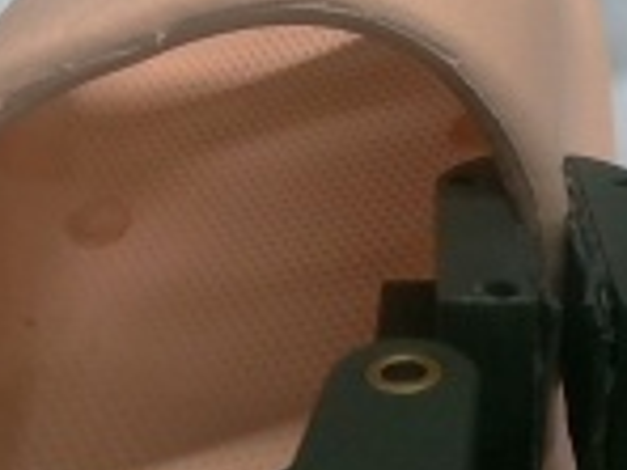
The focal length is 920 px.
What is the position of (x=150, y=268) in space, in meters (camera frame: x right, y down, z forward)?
(-0.027, 0.006, 0.162)

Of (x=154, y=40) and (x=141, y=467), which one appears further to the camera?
(x=141, y=467)

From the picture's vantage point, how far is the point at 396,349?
7.8cm

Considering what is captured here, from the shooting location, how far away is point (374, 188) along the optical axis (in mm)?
166

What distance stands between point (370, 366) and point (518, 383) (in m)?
0.014

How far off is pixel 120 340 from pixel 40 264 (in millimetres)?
18

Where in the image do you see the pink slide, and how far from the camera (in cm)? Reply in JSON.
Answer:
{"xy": [218, 175], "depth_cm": 16.8}

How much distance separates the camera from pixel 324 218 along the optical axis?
0.546ft

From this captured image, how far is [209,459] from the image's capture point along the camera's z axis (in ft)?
0.509

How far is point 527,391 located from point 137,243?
96 millimetres

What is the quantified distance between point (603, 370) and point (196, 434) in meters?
0.091

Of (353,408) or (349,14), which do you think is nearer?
(353,408)

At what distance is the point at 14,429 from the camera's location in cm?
14.0

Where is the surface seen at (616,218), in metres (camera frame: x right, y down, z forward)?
(0.032, -0.002, 0.092)

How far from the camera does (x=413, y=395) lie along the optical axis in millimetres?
72

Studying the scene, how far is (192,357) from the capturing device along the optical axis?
161mm

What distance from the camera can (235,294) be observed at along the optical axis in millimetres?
165
